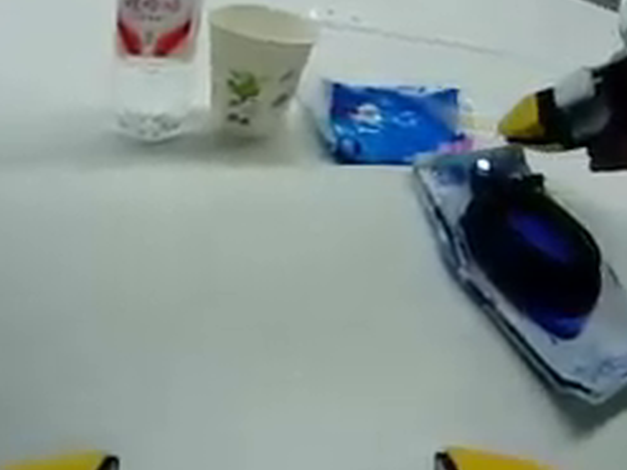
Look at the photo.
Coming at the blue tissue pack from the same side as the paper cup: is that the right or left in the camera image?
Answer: left
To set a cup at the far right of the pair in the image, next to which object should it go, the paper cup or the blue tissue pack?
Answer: the blue tissue pack
